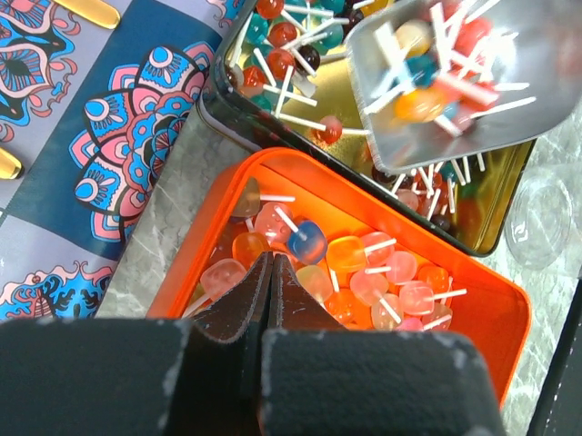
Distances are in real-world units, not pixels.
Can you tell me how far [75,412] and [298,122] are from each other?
174 mm

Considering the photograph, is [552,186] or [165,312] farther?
[552,186]

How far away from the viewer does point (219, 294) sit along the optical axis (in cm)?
17.6

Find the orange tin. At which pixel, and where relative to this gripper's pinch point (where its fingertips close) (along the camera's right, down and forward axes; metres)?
(499, 316), offset (0.133, 0.041, 0.064)

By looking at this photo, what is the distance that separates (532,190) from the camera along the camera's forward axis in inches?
11.09

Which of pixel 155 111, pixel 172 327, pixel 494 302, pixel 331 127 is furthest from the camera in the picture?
pixel 494 302

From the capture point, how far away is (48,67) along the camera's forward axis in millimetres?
155

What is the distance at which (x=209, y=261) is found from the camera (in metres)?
0.18

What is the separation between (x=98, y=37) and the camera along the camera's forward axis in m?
0.16

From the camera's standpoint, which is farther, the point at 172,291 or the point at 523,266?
the point at 523,266

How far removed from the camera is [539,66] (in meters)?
0.18

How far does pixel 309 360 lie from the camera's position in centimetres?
3.1

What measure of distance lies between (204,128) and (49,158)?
0.07 meters

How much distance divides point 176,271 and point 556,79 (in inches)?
8.23

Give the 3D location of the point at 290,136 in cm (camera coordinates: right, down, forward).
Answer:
(0.0, -3.4, 14.5)

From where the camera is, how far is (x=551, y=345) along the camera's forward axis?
0.30 metres

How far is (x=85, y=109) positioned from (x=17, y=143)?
3.1 cm

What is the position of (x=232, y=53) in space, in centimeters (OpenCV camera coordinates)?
(-2.7, -7.9, 16.8)
